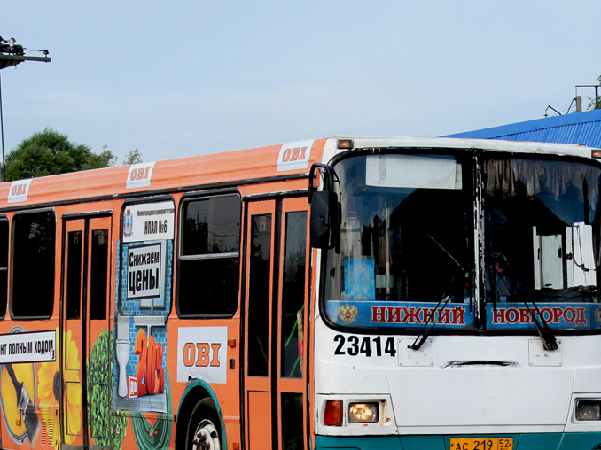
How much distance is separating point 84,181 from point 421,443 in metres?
5.02

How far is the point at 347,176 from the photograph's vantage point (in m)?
10.5

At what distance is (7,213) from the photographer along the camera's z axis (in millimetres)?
15108

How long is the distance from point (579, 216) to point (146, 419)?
4245 mm

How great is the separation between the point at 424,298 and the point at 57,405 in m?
5.01

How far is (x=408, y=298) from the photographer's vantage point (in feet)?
34.4

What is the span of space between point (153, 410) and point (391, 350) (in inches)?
115

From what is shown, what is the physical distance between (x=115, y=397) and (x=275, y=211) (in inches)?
117

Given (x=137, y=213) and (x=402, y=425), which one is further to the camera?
(x=137, y=213)

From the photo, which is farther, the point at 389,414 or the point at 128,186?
the point at 128,186

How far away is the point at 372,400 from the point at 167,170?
134 inches

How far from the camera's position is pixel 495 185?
10.9 meters

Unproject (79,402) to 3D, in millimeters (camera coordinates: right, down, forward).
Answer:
(-2168, 1743, 13665)

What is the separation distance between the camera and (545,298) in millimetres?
10962

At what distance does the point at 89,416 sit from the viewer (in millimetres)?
13503

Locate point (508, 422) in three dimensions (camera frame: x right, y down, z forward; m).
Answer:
(1.59, 1.51, 10.68)

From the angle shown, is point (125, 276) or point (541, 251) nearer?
point (541, 251)

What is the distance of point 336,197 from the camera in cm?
1018

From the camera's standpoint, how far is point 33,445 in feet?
47.3

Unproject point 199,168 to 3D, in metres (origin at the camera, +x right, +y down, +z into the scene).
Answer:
(-0.89, -0.49, 12.26)

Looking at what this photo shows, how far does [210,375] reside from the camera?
11.7 m
